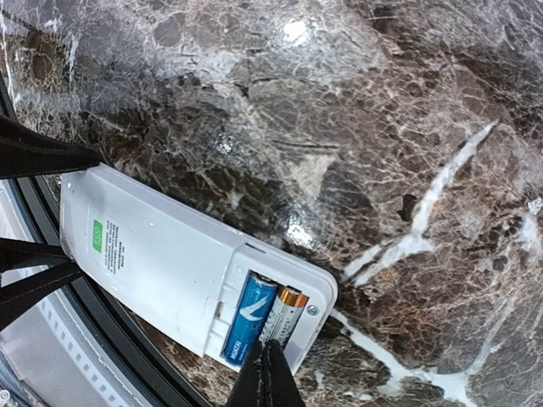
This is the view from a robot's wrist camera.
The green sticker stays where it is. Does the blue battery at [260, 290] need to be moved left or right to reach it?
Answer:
Left
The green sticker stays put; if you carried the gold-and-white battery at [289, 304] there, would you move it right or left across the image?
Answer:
Left
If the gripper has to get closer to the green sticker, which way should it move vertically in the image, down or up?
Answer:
Up
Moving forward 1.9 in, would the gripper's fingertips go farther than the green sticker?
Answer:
Yes
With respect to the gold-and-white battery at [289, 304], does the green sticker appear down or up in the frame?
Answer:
Up
